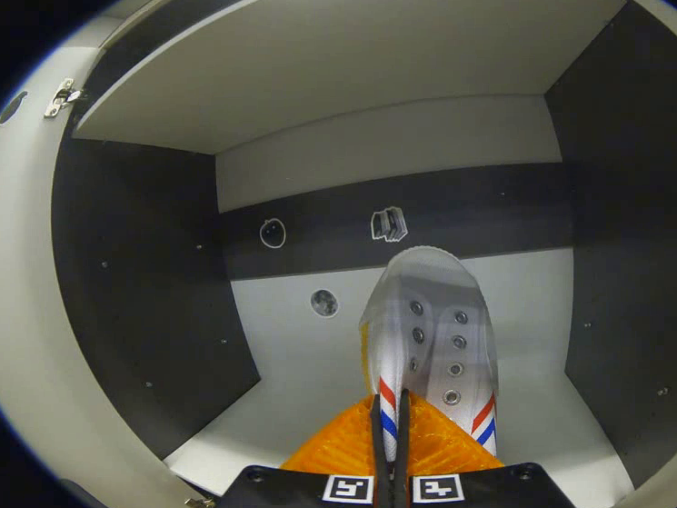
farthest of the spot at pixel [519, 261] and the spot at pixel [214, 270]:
the spot at pixel [214, 270]
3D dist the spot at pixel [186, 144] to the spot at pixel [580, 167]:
49.2 cm
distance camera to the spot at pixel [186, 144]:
34.4 cm
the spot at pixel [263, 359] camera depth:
43.9 cm
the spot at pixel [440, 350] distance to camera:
14.7 cm
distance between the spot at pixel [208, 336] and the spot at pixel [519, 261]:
42.6 cm
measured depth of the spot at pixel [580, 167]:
21.4 cm
